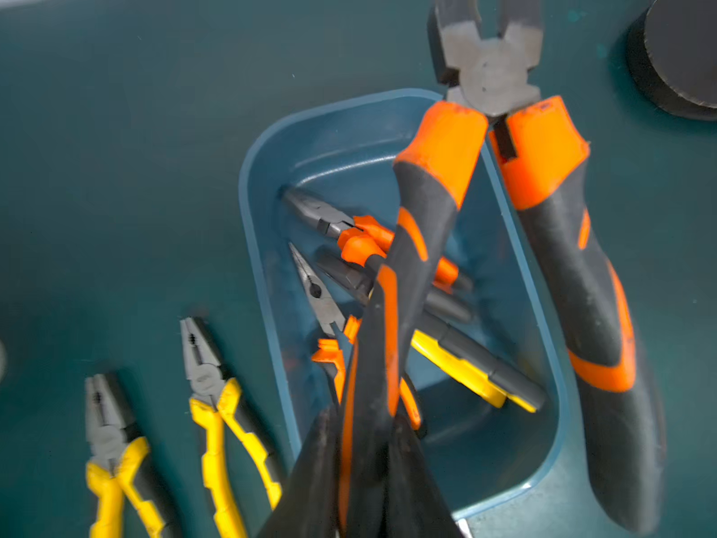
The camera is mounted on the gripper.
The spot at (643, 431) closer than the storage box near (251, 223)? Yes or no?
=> Yes.
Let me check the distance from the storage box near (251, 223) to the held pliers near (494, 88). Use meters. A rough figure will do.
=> 0.15
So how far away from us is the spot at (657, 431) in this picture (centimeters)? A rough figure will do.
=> 8
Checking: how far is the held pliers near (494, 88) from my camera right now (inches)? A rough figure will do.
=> 3
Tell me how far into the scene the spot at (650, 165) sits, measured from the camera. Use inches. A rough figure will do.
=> 11
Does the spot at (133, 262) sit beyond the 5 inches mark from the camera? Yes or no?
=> Yes.
